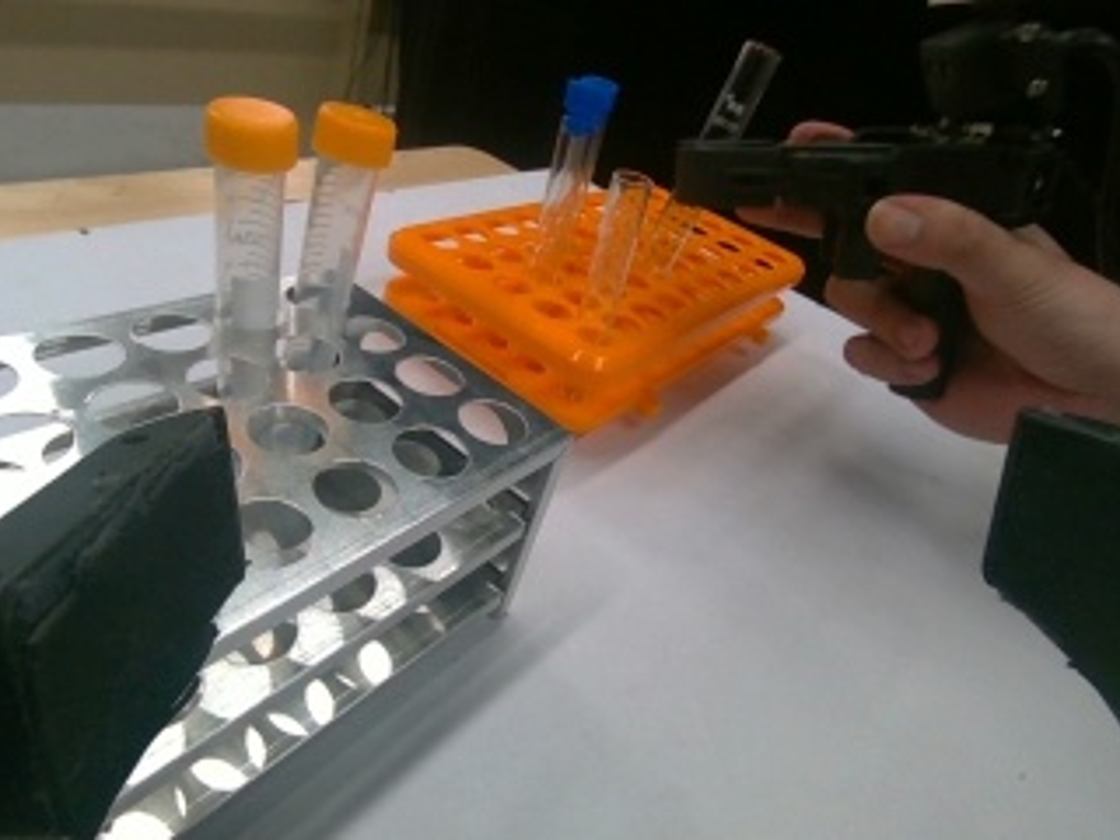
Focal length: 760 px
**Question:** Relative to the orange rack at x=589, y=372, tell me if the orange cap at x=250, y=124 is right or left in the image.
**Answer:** Left.

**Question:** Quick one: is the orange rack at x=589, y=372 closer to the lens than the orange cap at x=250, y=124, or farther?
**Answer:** Farther.

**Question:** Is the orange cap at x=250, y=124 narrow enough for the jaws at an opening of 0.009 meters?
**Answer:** No.

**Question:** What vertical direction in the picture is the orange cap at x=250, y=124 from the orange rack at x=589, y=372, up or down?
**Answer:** Up.

